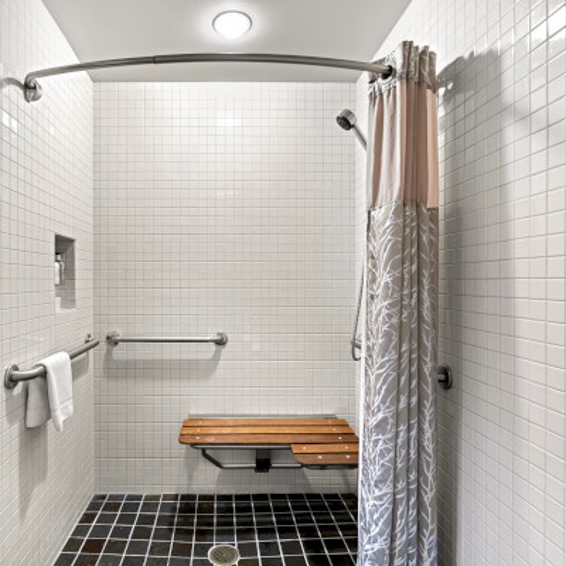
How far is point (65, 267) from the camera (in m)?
1.974
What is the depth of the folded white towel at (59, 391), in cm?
152.0
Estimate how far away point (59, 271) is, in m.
1.887
